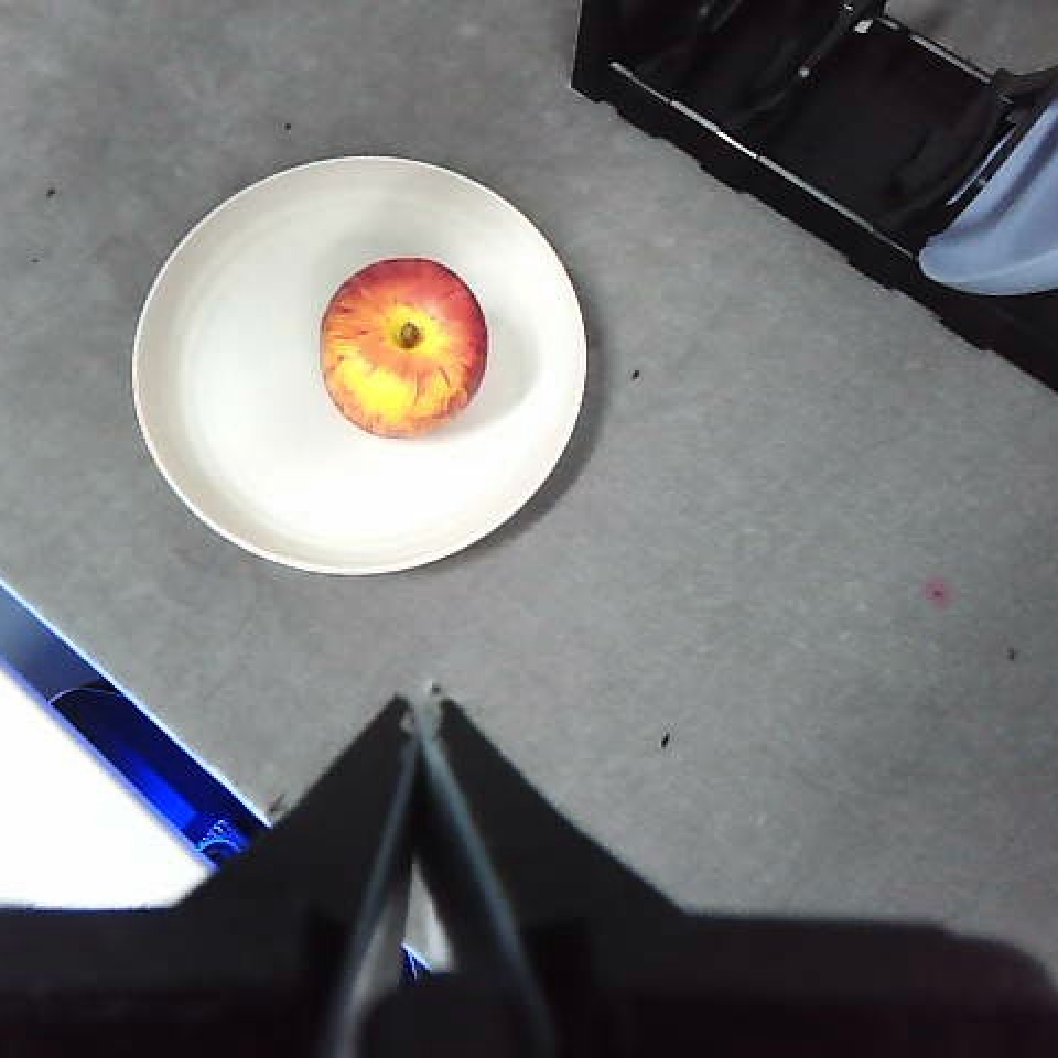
The cream yellow plate less wide than 0.3 meters? Return a boolean. True
Tell me how far into the scene the apple sits, measured from the camera. In m, please. 0.397 meters
Let me know the depth of the cream yellow plate. In m, please. 0.452 meters
